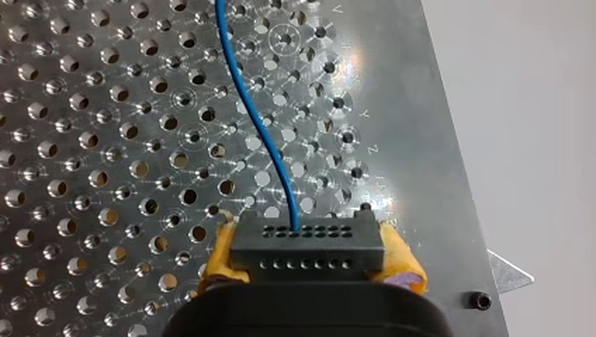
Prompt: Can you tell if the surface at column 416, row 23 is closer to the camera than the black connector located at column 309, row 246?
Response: No.

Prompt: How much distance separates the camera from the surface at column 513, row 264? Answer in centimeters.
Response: 26

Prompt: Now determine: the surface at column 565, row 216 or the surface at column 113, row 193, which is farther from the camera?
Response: surface at column 565, row 216

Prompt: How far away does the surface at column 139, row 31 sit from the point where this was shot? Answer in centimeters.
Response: 22

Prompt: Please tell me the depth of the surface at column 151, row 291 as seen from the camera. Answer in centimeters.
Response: 22

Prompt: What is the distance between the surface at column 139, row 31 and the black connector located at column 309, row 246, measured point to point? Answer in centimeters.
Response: 17

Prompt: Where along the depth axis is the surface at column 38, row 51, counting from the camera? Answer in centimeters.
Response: 21

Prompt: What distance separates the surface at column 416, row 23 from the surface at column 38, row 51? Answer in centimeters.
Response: 20

